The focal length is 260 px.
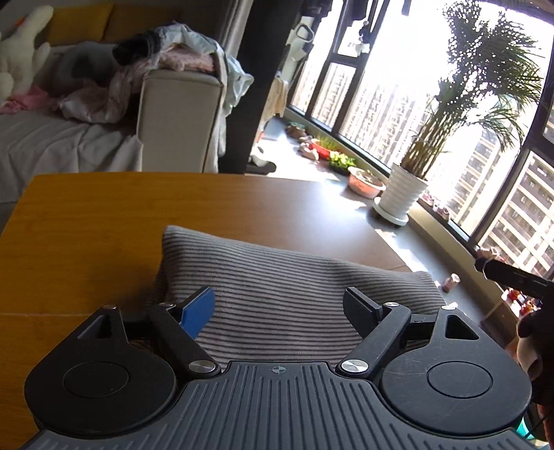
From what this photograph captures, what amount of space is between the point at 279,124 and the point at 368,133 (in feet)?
4.347

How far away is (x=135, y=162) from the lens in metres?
0.659

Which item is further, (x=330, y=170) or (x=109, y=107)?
(x=330, y=170)

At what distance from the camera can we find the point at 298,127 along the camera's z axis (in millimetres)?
2995

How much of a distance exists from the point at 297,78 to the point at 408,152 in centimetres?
270.1

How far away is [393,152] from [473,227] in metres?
1.063

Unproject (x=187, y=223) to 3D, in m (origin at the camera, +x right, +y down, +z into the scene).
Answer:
(-0.113, -0.007, 0.313)

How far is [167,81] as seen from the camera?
1.908ft

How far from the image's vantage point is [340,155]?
7.964ft

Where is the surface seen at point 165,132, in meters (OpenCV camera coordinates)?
(-0.326, -0.282, 0.669)

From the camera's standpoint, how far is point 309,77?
3310mm

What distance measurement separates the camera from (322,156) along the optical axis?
8.256 ft

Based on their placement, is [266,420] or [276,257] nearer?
[266,420]

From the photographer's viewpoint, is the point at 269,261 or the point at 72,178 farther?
the point at 72,178

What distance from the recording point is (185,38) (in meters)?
0.563

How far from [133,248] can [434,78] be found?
2458mm

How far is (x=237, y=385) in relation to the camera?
5.3 cm

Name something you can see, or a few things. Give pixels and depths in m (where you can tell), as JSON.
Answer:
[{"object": "wooden table", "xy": [104, 222], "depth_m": 0.263}, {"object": "potted palm", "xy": [405, 194], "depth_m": 1.669}, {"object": "grey-and-dark striped garment", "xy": [277, 277]}]
